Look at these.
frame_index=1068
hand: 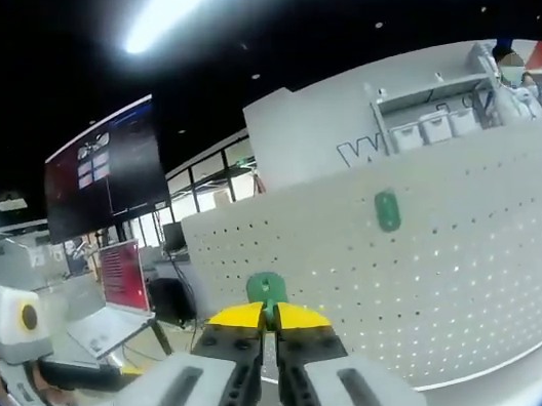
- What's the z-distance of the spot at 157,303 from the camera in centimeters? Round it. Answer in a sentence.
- In camera coordinates, the spot at 157,303 has a depth of 226 centimeters.
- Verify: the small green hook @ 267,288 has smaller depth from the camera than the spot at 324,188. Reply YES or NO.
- YES
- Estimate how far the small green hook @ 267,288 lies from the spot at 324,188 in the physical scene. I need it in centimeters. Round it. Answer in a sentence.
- distance from the spot at 324,188 to the small green hook @ 267,288 is roughly 15 centimeters
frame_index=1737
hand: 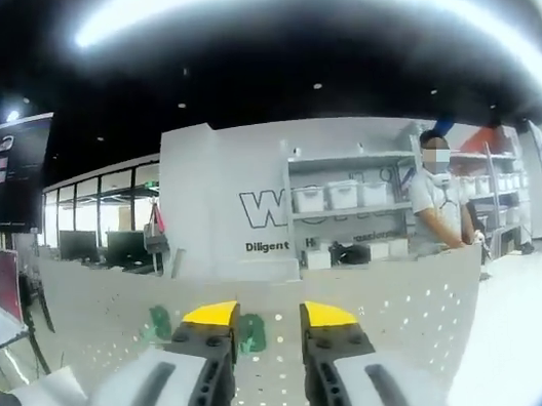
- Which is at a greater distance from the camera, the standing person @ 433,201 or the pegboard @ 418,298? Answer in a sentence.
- Of the standing person @ 433,201 and the pegboard @ 418,298, the one with the larger depth is the standing person.
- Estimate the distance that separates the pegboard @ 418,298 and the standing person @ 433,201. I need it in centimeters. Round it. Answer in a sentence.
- The real-world distance between the pegboard @ 418,298 and the standing person @ 433,201 is approximately 107 centimeters.
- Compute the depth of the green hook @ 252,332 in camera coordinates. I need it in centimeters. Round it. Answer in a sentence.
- The camera's distance to the green hook @ 252,332 comes out to 18 centimeters.
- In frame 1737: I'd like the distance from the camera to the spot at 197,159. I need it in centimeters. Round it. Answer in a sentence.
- The spot at 197,159 has a depth from the camera of 273 centimeters.
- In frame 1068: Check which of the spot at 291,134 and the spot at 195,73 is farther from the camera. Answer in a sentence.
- From the camera's viewpoint, the farther of the spot at 291,134 and the spot at 195,73 is the spot at 291,134.
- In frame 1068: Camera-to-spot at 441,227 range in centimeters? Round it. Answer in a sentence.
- The spot at 441,227 has a depth from the camera of 18 centimeters.
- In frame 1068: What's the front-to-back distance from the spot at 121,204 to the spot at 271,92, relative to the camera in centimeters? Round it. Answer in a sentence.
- The difference in camera distance, the spot at 271,92 minus the spot at 121,204, is 231 centimeters.
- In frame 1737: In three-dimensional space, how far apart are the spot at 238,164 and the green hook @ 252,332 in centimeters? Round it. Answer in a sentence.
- Measured in 3D, the distance from the spot at 238,164 to the green hook @ 252,332 is 273 centimeters.
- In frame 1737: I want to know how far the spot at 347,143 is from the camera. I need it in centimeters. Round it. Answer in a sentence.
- The photo places the spot at 347,143 at a depth of 269 centimeters.
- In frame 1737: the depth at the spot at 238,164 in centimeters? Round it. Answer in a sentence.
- The camera's distance to the spot at 238,164 comes out to 281 centimeters.
